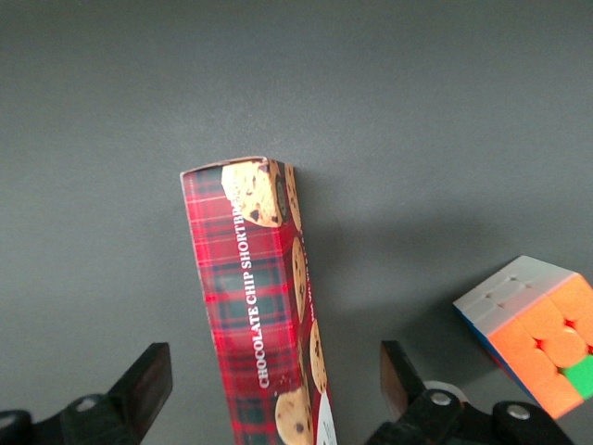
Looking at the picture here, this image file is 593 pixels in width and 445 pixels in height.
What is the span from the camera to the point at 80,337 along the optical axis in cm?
26.2

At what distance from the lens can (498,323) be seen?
0.626 ft

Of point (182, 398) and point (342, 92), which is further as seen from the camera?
point (182, 398)

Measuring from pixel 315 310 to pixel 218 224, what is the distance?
12.4 cm

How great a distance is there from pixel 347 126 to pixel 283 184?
81mm

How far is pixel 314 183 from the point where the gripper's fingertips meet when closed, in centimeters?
11.7

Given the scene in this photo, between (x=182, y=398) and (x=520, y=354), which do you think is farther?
(x=182, y=398)

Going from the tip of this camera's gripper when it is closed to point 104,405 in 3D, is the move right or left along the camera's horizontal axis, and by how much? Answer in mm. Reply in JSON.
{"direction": "left", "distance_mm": 45}

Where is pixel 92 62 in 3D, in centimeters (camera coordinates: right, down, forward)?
(-14.4, -11.5, 24.8)

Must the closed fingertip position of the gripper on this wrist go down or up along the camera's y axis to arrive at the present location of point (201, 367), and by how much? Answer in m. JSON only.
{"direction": "down", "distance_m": 0.048}

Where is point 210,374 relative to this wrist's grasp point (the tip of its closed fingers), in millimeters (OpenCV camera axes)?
(-51, 53, 94)

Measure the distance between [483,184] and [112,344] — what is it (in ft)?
0.929

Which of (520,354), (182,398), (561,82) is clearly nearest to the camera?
(520,354)

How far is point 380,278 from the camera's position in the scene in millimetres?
246

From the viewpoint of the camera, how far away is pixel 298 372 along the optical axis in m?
0.156

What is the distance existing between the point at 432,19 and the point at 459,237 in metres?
0.143

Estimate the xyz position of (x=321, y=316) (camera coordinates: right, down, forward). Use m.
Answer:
(0.015, 0.062, 0.250)

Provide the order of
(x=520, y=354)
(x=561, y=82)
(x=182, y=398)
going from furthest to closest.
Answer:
(x=182, y=398) → (x=561, y=82) → (x=520, y=354)

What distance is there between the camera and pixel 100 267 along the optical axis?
258 mm

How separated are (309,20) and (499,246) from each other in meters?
0.196

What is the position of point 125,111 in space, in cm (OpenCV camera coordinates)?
(-12.1, -8.1, 24.9)

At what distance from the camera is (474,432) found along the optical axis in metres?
0.096

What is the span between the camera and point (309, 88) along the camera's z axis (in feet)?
0.785

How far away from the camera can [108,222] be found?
0.255 m

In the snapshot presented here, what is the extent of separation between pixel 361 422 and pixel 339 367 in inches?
1.67

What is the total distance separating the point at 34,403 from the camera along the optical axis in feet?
0.876

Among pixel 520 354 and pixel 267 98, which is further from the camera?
pixel 267 98
